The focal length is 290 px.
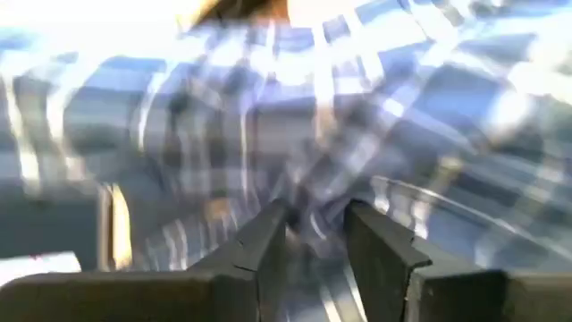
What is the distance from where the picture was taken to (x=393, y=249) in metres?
0.066

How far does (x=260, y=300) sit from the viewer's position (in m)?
0.060

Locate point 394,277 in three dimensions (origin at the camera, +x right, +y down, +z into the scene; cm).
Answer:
(2.4, 2.6, 6.6)

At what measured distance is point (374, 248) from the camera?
7.6 cm

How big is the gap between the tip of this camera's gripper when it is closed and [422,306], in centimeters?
5.7

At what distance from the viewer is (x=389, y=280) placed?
6.8cm

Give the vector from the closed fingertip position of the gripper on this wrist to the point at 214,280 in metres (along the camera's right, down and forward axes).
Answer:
(-0.020, -0.004, -0.075)

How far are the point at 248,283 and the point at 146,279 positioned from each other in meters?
0.021

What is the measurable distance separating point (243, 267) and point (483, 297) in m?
0.041

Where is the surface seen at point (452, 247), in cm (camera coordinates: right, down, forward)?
(5.7, 3.0, 10.2)

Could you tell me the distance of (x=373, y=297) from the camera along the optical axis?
7.8 cm

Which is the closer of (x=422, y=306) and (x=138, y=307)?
(x=138, y=307)

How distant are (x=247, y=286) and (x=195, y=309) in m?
0.016

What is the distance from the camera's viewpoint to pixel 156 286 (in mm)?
34

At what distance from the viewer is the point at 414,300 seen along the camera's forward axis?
5.8cm

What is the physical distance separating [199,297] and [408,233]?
0.190ft

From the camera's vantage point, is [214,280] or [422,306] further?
[422,306]

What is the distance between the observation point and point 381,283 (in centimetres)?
7.3

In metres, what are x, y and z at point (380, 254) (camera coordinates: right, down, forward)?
(0.023, 0.023, 0.073)

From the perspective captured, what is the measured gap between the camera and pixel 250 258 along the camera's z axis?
63 millimetres
